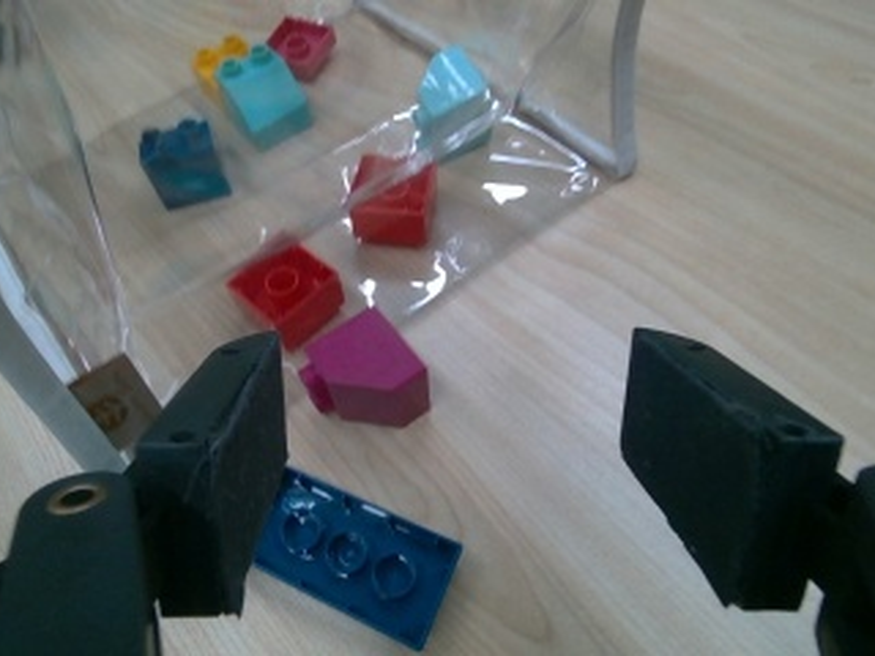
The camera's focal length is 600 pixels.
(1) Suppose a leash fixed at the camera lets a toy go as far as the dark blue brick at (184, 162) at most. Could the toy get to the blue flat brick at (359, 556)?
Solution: yes
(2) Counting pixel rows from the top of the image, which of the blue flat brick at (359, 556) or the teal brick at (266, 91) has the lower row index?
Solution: the teal brick
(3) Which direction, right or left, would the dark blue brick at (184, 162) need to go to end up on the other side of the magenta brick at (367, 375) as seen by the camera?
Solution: right
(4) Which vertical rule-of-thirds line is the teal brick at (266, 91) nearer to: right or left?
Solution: left
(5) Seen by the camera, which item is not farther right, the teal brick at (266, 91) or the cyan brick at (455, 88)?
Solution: the teal brick
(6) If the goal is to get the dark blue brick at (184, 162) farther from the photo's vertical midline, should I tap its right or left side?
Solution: right
